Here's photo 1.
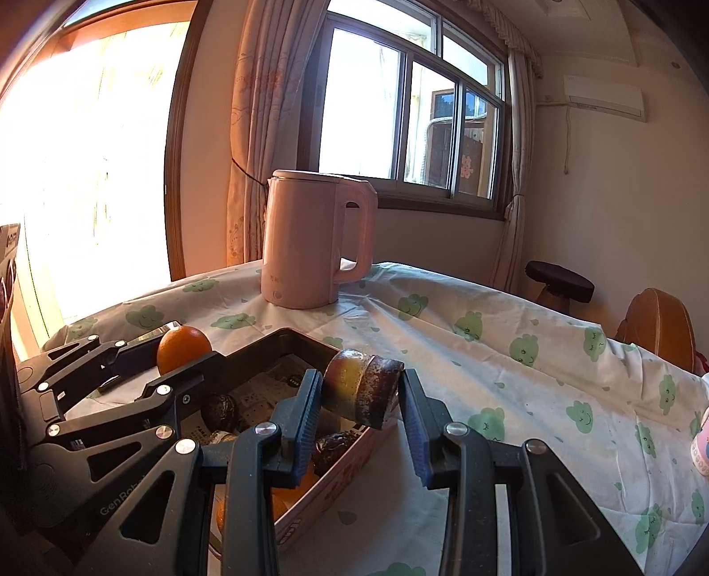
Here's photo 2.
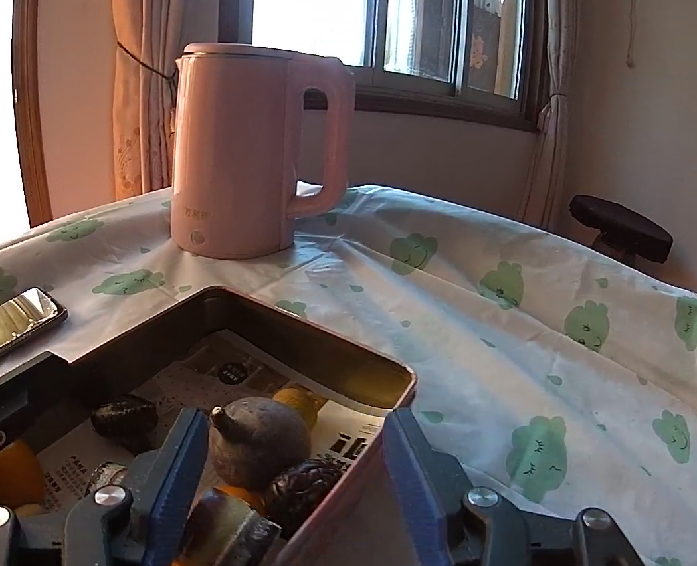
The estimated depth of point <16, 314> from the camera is 255 mm.
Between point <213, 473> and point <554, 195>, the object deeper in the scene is point <554, 195>.
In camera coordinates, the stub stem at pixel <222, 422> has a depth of 154 mm.
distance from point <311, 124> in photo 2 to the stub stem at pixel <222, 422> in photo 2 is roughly 1216 mm
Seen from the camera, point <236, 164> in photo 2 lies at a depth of 363 mm.
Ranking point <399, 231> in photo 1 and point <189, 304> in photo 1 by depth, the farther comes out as point <399, 231> in photo 1.
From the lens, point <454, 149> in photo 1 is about 1602 mm away.
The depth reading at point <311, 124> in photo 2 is 1231 mm.
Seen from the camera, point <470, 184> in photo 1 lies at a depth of 1874 mm.
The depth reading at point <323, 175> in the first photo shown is 370 mm.
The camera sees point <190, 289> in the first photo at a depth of 400 mm.
